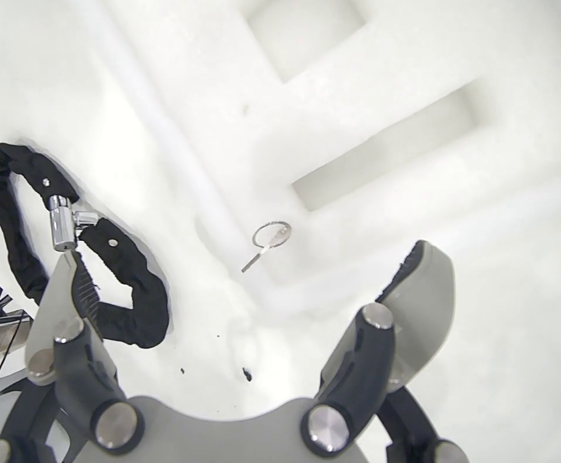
**What's the camera depth reading for pixel 502,96 in inches? No need to be exact. Don't use digits.**
Five inches

**What's the camera depth reading for pixel 514,403 in inches? No need to be exact. Don't use digits.**
Nine inches

**What's the camera depth reading for pixel 191,434 in inches? No need to be exact. Don't use digits.**
Two inches

**What's the camera depth reading for pixel 407,144 in inches? No need to be exact. Don't use digits.**
Six inches

